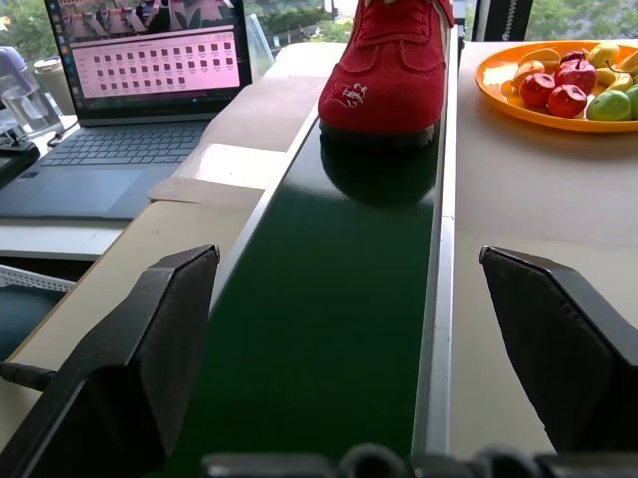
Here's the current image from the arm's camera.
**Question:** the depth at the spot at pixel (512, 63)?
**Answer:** Approx. 43.4 cm

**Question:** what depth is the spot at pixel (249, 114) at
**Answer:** Approx. 42.0 cm

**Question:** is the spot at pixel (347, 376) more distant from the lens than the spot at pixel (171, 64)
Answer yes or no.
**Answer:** No

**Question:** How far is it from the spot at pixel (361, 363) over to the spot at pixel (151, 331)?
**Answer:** Approx. 8.0 cm

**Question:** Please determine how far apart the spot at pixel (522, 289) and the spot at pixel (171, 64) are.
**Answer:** Approx. 61.6 cm

